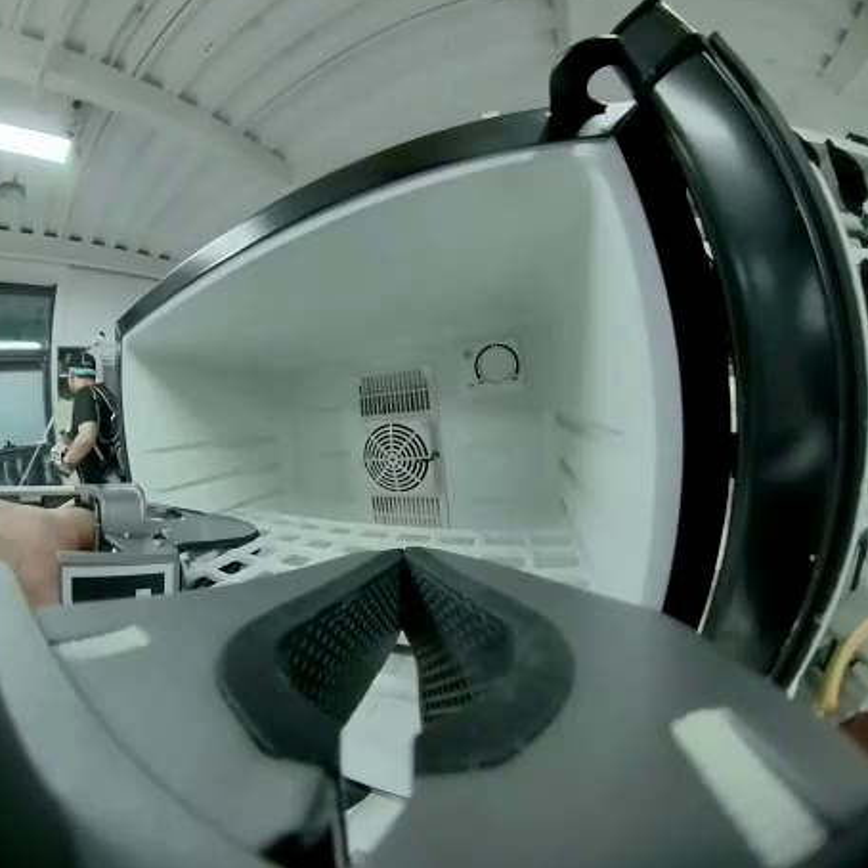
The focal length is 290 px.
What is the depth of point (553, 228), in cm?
12.8
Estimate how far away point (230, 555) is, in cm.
20.3
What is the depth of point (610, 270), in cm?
10.1
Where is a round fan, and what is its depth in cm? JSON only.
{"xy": [396, 452], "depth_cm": 36.8}
